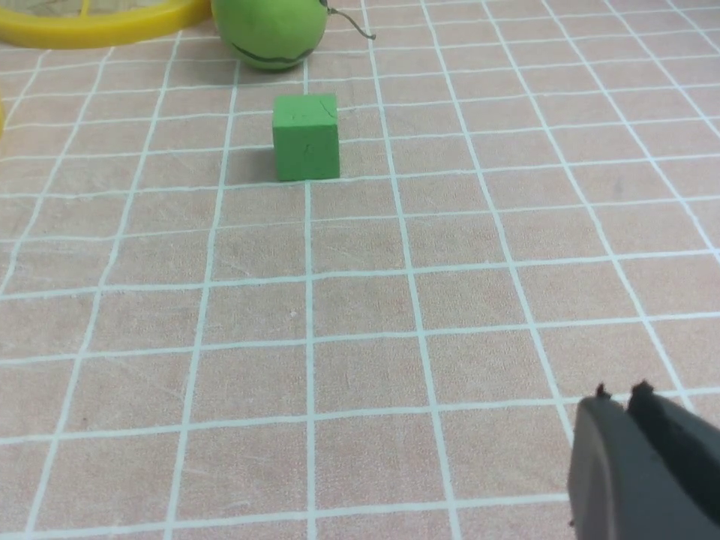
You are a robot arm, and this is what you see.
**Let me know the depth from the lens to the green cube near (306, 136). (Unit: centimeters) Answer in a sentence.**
Seen from the camera, the green cube near (306, 136) lies at a depth of 36.9 centimeters.

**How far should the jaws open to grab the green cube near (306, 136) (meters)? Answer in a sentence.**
The real width of the green cube near (306, 136) is roughly 0.036 meters.

